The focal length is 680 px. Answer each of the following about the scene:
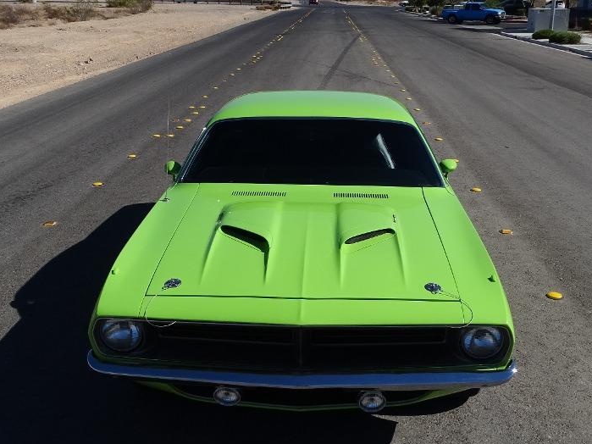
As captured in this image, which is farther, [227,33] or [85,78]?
[227,33]

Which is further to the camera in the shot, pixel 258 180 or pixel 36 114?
pixel 36 114

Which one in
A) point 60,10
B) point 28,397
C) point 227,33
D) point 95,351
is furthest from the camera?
point 60,10

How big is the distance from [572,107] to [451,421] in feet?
40.4

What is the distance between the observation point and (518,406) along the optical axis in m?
3.85

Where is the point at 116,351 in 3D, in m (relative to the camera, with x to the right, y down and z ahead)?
(-0.85, 0.62, 3.25)

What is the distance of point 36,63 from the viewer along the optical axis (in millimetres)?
22335

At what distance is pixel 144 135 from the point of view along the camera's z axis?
11.2m

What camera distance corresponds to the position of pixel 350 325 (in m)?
3.02

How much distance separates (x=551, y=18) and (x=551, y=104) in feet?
81.9

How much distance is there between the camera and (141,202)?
752 cm

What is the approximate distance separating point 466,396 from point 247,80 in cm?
1491

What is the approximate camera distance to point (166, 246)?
12.2 ft

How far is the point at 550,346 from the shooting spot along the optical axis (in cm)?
449

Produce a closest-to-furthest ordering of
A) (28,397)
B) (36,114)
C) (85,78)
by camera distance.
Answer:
1. (28,397)
2. (36,114)
3. (85,78)

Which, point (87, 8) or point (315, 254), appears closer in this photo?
point (315, 254)

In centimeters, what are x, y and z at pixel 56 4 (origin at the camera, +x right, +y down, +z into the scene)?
(-2253, -2042, 6510)

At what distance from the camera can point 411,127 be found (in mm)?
4782

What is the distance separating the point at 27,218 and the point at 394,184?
14.4 ft

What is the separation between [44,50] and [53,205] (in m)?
21.3

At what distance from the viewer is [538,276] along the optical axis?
5.59 m

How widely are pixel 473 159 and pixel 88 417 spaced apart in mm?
7116

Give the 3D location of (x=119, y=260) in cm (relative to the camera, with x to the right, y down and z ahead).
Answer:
(-93, 21, 362)
